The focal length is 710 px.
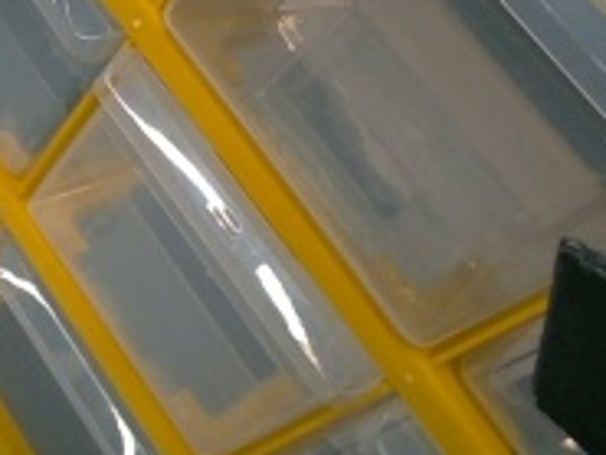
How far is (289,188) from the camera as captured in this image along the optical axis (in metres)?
0.191

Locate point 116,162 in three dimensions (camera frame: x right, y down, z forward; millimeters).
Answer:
(-60, -21, 222)

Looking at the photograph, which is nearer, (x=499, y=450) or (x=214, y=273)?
(x=499, y=450)

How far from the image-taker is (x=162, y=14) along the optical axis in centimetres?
19.4

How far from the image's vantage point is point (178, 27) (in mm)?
191

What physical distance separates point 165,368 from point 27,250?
6.7cm

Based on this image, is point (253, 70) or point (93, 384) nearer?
point (253, 70)

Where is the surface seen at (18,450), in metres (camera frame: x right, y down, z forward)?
(-0.123, 0.097, 0.291)

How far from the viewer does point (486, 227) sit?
0.172m

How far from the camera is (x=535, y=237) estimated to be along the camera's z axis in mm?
168

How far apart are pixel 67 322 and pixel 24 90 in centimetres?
8.5

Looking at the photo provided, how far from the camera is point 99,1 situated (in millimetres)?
201

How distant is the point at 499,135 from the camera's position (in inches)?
6.48

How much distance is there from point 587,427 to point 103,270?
175mm

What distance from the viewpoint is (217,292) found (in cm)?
21.7

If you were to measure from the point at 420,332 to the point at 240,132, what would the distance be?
69 mm

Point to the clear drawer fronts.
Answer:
(194, 276)

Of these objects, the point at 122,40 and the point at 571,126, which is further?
the point at 122,40
